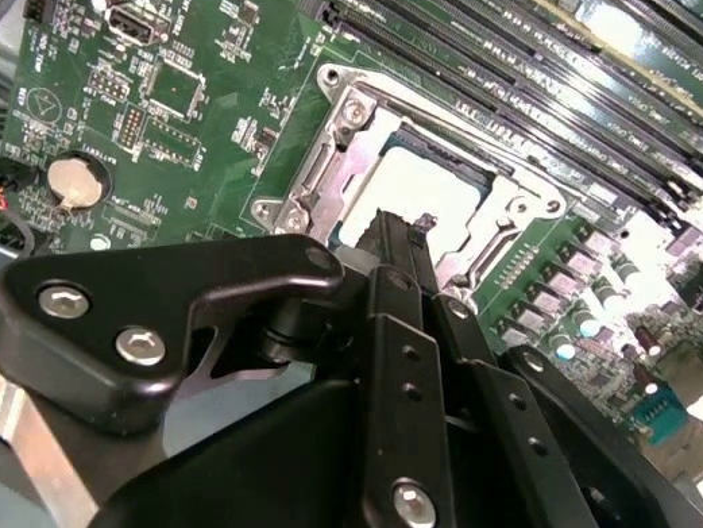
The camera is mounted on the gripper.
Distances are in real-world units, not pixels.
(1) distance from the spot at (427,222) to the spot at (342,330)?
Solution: 9.7 centimeters
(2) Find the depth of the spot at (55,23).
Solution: 17.6 centimeters
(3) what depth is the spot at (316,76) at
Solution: 18.0 centimeters
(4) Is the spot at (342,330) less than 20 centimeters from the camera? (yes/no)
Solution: yes
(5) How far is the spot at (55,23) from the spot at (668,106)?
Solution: 20.6 centimeters
